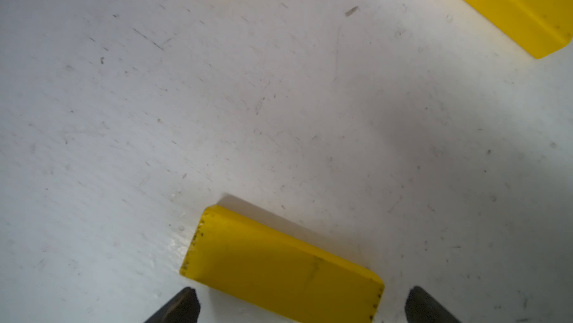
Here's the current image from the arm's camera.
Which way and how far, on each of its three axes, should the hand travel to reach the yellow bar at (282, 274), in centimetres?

0.9 left, 0.9 up, 0.5 forward

